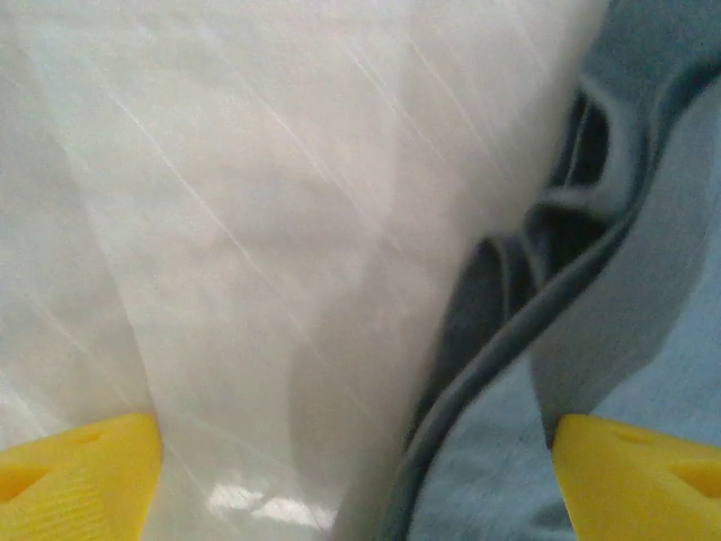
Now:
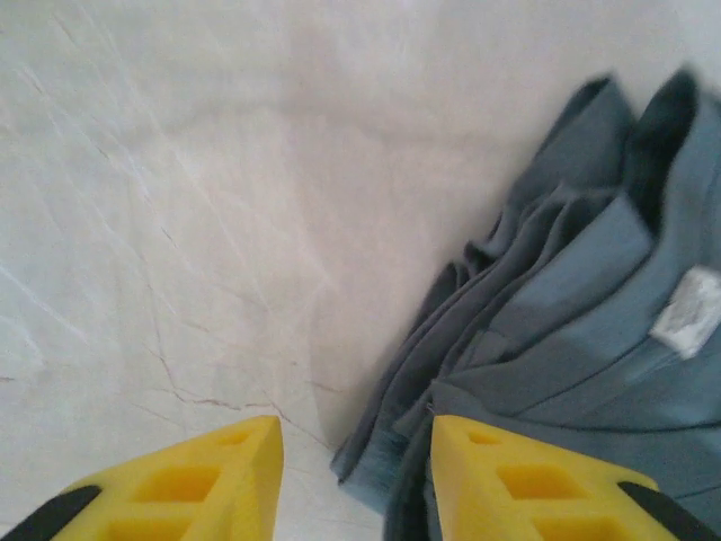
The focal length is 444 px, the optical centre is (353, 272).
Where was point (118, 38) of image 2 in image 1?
out of view
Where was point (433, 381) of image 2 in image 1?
moved
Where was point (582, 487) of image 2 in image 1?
on the gripper
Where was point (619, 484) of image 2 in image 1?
on the gripper
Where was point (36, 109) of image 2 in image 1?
out of view
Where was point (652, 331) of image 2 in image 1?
out of view
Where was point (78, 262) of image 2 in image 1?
out of view
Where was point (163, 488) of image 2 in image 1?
on the gripper
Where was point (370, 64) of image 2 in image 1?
[442, 143]
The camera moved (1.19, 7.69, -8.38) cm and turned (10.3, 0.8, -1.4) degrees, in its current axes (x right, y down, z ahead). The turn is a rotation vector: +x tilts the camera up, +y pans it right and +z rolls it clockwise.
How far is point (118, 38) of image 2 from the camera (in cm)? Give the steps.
In image 1: out of view, so can't triangulate
Depth by eye ≈ 16.9 cm
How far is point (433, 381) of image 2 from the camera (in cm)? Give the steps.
In image 1: it moved, so can't triangulate
Depth by eye ≈ 15.6 cm
